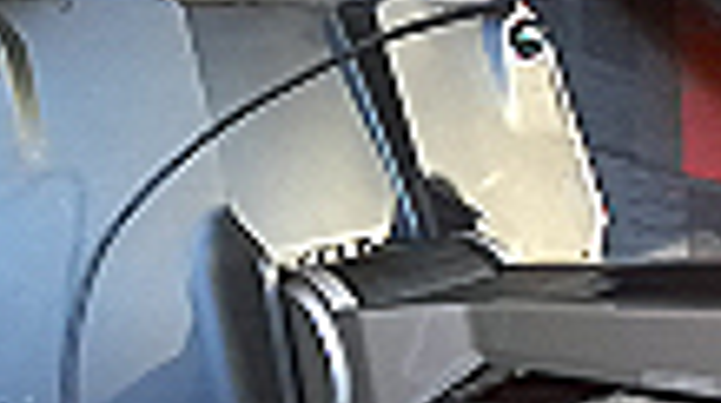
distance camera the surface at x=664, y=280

It's 30.0 centimetres away.

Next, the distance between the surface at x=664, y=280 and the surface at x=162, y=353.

29.6 centimetres or so.

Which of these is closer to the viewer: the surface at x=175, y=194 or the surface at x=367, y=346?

The closer one is the surface at x=367, y=346.

